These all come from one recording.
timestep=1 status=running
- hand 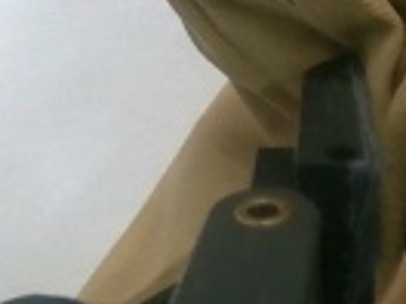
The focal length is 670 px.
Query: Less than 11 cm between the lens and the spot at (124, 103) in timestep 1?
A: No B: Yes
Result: A
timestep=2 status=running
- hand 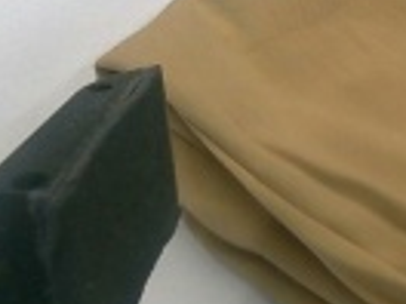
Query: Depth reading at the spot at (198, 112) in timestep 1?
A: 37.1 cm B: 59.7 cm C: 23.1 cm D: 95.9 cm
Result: C
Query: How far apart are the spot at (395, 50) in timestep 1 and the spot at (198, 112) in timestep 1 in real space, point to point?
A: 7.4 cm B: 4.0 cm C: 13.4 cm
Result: C
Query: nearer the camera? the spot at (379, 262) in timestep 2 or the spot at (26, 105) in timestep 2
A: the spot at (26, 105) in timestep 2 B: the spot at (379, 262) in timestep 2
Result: B
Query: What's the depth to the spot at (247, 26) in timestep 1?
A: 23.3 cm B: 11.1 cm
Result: B
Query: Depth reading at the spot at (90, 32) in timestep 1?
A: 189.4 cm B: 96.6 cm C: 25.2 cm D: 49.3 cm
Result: C
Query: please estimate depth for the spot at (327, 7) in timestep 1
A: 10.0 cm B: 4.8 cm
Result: A
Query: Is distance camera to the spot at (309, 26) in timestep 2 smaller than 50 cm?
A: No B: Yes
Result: B
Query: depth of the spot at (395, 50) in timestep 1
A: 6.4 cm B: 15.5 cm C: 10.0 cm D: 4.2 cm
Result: C
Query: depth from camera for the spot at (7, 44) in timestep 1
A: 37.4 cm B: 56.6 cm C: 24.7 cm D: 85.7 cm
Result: C
